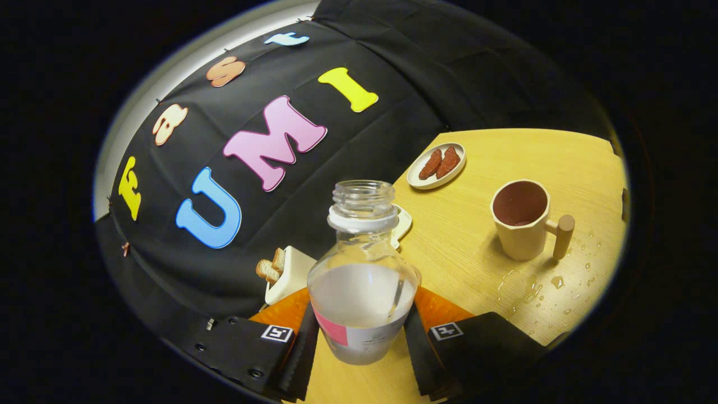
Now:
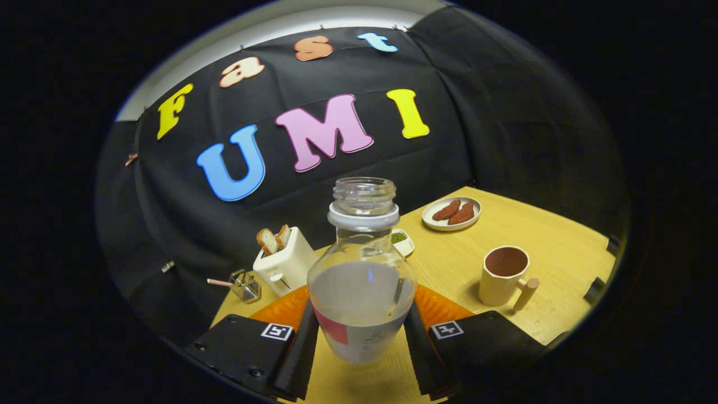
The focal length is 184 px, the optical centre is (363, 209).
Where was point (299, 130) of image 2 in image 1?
[250, 151]
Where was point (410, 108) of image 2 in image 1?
[348, 83]
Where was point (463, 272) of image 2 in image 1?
[475, 228]
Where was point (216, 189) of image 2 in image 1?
[207, 242]
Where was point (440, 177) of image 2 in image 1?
[410, 136]
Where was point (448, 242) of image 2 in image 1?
[444, 197]
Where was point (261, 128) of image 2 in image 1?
[215, 167]
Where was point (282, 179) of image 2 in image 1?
[259, 205]
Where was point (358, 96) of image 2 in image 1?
[291, 94]
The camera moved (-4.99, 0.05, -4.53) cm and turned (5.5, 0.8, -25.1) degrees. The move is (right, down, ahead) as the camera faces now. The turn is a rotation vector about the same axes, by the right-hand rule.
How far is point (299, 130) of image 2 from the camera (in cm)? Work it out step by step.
In image 1: (250, 151)
Lens distortion: too large to triangulate
Depth by eye ~ 64.5 cm
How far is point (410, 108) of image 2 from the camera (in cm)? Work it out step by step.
In image 1: (348, 83)
Lens distortion: too large to triangulate
Depth by eye ~ 75.4 cm
